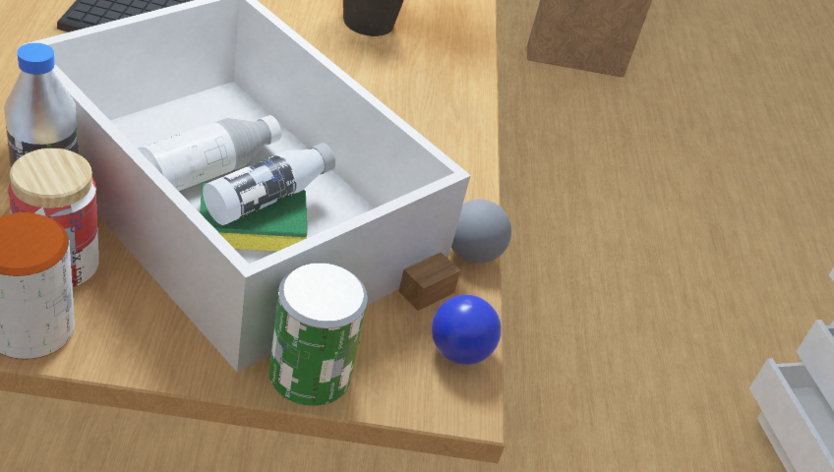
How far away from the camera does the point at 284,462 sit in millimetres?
1950

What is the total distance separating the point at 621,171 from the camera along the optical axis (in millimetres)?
2834

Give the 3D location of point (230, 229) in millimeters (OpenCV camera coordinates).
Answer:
(-182, -6, 1004)

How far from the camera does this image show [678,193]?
2806 millimetres

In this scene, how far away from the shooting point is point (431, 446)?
0.915 metres

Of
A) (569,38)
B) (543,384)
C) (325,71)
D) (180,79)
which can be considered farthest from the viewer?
(569,38)

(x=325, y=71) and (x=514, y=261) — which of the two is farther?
(x=514, y=261)

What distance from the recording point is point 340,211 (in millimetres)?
1093

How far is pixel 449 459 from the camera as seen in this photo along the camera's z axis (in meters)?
2.022

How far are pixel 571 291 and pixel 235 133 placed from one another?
1.493 metres

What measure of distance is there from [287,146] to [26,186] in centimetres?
34.6

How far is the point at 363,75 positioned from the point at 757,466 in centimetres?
134.0

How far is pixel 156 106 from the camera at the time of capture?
117.1 cm

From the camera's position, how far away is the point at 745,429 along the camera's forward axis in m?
2.217

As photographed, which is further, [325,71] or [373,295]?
[325,71]

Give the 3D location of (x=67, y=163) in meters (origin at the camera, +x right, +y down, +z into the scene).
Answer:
(-0.307, -0.063, 0.904)

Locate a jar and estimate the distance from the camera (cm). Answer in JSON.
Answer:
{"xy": [61, 201], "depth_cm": 87.8}

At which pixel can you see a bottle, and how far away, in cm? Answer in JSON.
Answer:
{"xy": [266, 182], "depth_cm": 100.3}

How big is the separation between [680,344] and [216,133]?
1.580 m
